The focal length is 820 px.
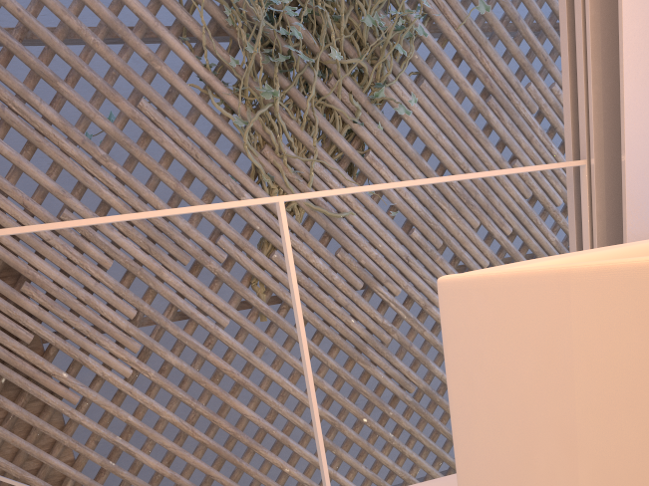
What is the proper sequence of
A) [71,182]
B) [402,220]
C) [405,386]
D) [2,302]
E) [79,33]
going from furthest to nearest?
[402,220] > [71,182] > [405,386] > [79,33] > [2,302]

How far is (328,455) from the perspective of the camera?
4.43 meters

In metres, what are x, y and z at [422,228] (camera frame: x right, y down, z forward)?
(0.35, -0.05, 3.18)

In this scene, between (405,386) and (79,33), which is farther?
(405,386)

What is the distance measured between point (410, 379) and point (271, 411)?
0.55 m

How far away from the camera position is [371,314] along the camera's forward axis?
10.0 ft

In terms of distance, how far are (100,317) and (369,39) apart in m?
1.27

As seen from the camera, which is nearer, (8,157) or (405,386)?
(8,157)

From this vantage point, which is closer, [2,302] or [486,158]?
[2,302]

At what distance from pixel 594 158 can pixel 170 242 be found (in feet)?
4.98

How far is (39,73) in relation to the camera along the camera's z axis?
2.65 meters

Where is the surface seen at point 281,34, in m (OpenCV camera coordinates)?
(-0.12, -0.55, 2.86)

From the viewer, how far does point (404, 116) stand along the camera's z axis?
3.19 metres

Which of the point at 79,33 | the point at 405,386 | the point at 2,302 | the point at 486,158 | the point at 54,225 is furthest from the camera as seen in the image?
the point at 486,158

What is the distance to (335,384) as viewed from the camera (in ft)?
9.97

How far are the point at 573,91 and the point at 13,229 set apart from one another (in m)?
0.97

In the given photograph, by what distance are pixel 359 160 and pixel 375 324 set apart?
0.52 m

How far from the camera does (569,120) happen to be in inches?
64.1

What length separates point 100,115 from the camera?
2.71 m

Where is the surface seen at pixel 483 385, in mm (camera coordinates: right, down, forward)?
(186, 156, 987)

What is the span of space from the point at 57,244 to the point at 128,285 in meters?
0.24

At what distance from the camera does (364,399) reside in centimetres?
453

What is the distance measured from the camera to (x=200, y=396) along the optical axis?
2.81 meters
